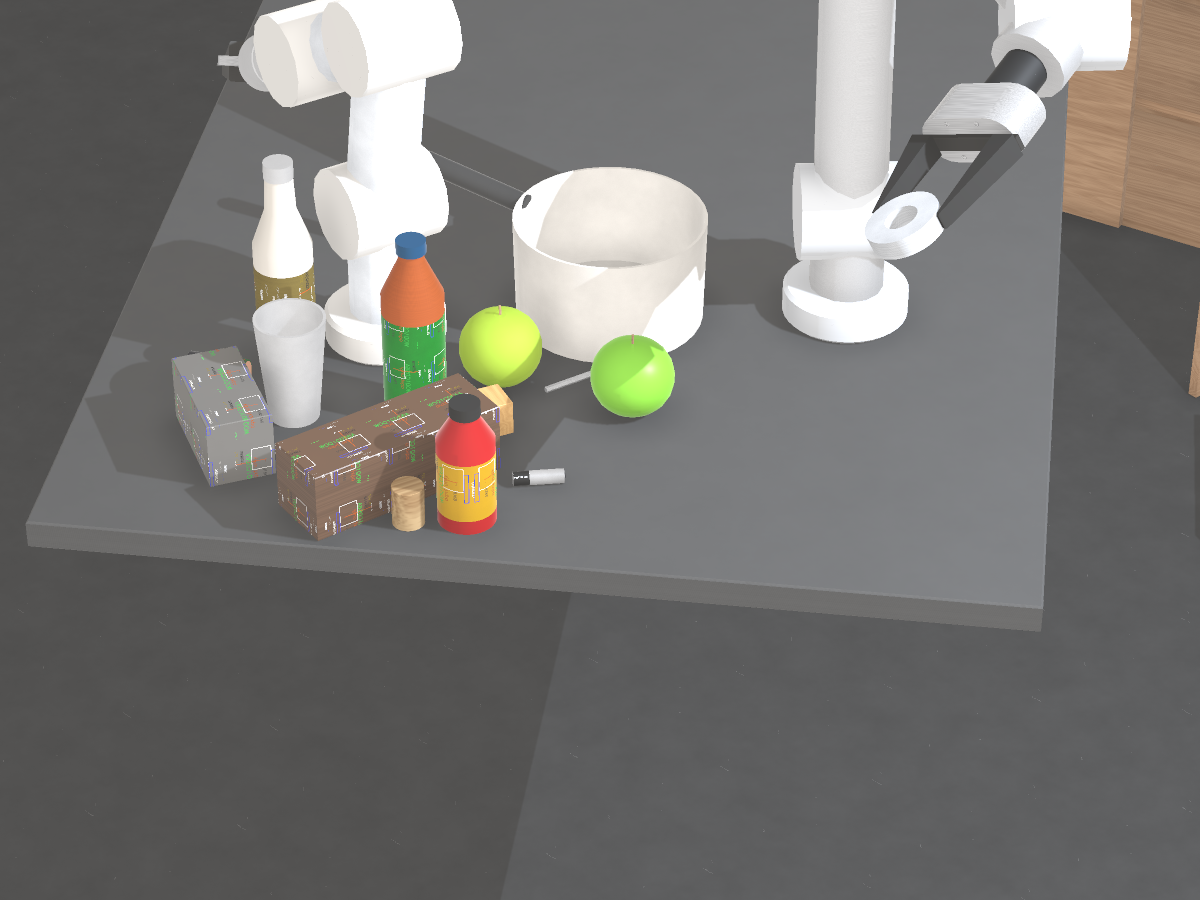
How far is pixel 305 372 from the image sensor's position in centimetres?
339.4

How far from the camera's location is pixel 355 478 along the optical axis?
3.271 m

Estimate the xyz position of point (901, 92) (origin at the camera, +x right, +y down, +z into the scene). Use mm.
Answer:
(346, -410, 3991)

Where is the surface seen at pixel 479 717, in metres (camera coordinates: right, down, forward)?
(-0.150, 0.333, 4.321)

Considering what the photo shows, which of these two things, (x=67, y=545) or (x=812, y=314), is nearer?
(x=67, y=545)

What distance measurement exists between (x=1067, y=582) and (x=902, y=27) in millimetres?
840

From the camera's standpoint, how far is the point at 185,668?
4.398 m

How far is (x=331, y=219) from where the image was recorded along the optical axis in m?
3.472

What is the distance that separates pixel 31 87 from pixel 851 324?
7.965 ft

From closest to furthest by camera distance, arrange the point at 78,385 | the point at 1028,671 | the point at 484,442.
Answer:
the point at 484,442
the point at 1028,671
the point at 78,385

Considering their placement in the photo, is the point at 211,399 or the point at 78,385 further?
the point at 78,385

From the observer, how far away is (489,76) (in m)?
4.018

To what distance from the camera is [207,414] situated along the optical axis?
3.331m

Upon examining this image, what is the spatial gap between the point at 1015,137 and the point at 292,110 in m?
1.116

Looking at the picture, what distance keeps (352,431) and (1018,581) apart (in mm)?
644

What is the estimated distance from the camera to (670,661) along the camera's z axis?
4413 mm

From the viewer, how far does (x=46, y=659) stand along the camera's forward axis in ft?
14.475
